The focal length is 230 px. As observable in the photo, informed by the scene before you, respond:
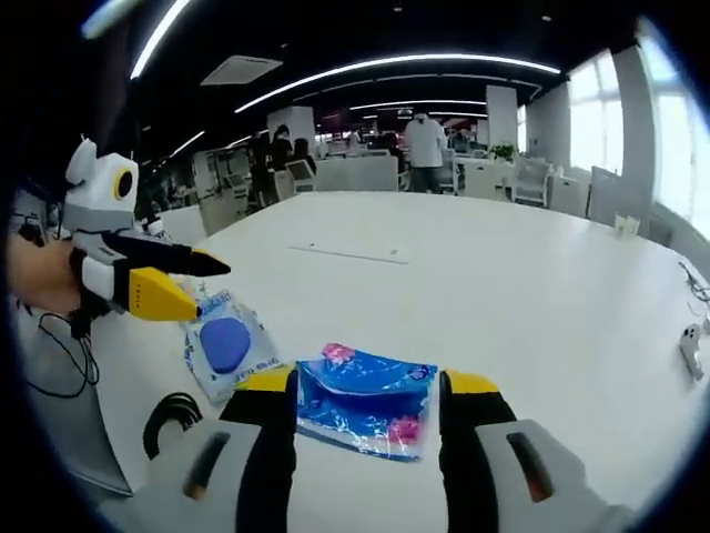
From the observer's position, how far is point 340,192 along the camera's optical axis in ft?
3.50

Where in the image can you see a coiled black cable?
(172, 416)

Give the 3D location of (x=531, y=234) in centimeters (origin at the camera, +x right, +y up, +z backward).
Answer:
(45.6, 9.6, -51.8)

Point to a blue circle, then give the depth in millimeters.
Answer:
(226, 344), 265 millimeters

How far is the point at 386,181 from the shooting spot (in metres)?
1.11

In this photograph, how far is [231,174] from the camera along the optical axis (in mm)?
4194

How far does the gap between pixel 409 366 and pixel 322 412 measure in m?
0.10

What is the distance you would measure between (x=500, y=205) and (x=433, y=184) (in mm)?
1966

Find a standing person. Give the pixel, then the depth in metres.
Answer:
(422, 140), 2.246 metres

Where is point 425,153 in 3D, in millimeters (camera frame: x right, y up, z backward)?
(666, 1287, -2306)

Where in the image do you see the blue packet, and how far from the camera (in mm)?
[365,401], 188 mm

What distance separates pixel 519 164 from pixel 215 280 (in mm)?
3048

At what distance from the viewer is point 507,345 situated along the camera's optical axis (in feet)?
0.79

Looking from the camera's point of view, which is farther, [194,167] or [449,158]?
[194,167]

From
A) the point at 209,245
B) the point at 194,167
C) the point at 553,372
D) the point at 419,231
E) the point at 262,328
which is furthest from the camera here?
the point at 194,167

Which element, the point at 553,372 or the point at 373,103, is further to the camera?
the point at 373,103

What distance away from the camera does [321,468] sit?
5.75 inches

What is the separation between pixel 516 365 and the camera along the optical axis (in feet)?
0.70

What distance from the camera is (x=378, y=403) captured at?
0.612 ft

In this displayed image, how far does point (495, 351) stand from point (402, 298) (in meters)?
0.16

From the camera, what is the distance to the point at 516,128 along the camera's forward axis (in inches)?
142.73
